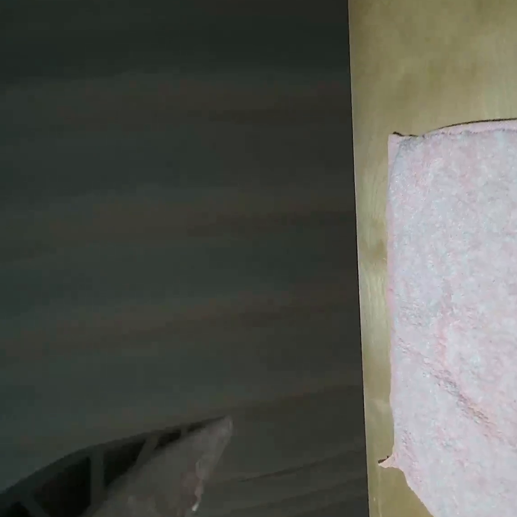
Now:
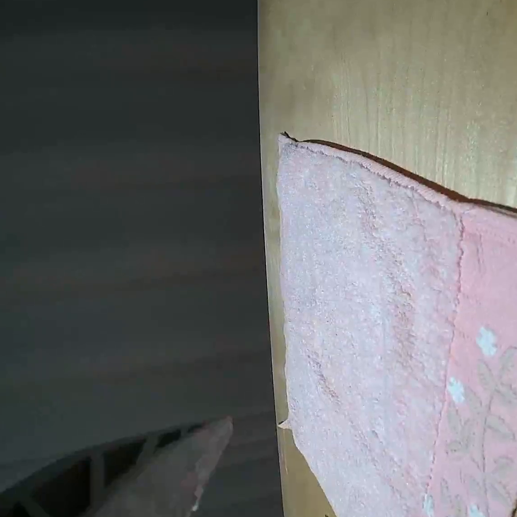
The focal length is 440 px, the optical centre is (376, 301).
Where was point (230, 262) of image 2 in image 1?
[297, 301]
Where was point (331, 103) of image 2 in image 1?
[477, 78]
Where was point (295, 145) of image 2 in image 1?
[418, 138]
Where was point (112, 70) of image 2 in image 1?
[177, 110]
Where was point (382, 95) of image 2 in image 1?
out of view
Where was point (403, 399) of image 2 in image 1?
out of view
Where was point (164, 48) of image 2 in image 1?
[227, 86]
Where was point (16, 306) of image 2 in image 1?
[80, 353]
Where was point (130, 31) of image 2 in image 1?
[193, 70]
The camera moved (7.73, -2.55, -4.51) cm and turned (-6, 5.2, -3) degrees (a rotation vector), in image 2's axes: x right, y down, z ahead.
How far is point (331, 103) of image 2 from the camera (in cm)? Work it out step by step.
Match in image 1: (477, 78)
Lens distortion: too large to triangulate
Estimated depth ≈ 29.3 cm
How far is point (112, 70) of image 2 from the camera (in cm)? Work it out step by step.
Match in image 1: (177, 110)
Lens distortion: too large to triangulate
Estimated depth ≈ 78.5 cm
